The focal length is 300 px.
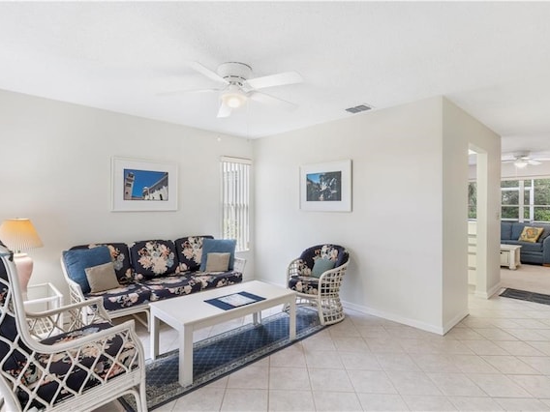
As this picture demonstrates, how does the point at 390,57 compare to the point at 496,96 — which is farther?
the point at 496,96

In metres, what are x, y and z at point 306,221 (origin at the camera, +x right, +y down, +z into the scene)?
(0.46, 0.24, 4.52)

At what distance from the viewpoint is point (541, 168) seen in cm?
745

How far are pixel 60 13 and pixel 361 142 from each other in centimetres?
322

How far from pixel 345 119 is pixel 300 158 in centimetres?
89

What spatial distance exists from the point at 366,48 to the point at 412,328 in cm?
286

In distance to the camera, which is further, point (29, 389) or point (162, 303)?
point (162, 303)

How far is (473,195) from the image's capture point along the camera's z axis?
25.9ft

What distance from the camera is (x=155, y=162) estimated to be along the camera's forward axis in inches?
158

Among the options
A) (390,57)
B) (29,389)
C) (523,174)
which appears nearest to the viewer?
(29,389)

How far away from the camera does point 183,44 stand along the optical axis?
210 centimetres

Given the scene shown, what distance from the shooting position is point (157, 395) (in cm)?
210

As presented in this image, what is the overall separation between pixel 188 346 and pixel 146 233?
2149 mm

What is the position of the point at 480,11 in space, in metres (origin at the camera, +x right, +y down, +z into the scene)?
(1.21, -1.15, 1.82)

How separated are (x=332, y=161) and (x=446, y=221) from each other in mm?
1573

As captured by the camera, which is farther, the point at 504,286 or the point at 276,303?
the point at 504,286

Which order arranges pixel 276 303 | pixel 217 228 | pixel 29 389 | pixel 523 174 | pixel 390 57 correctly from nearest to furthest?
pixel 29 389 → pixel 390 57 → pixel 276 303 → pixel 217 228 → pixel 523 174

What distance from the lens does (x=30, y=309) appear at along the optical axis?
3.01m

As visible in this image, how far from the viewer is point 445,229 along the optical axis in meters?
3.25

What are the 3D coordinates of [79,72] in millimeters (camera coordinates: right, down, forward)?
(-1712, -1174, 2539)

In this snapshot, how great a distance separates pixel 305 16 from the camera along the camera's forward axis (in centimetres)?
183

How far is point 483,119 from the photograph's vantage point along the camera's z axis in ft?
13.2

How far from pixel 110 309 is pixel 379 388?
2.43m
